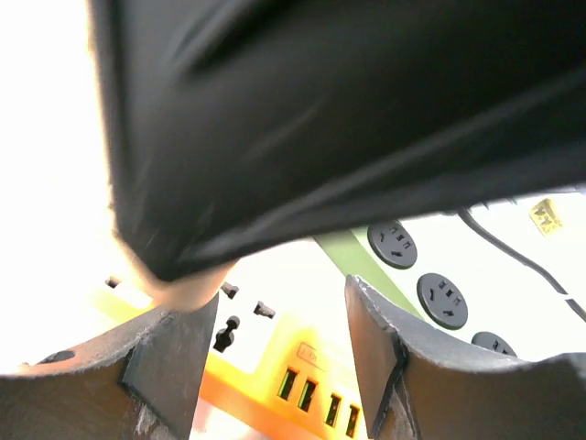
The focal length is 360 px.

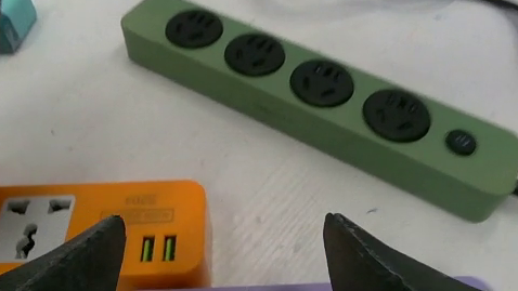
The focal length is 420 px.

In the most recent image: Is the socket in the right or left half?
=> left
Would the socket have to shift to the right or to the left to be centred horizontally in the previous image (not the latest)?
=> left
